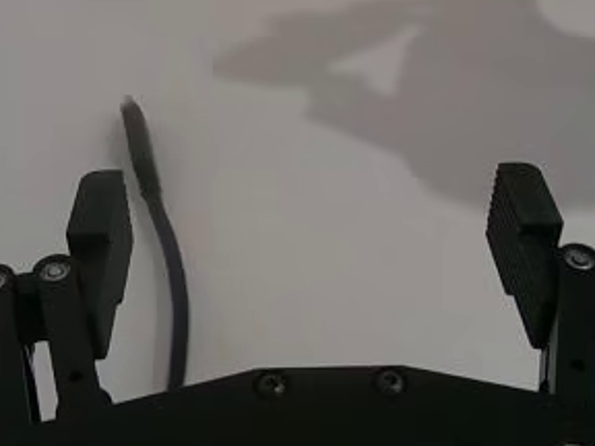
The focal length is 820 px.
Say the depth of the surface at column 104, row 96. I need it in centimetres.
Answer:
33.8
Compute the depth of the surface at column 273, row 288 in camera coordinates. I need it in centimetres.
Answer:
27.1
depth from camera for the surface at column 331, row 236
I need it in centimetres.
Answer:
28.2
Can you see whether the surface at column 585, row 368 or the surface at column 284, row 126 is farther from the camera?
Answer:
surface at column 284, row 126
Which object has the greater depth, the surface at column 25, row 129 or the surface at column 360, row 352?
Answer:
surface at column 25, row 129
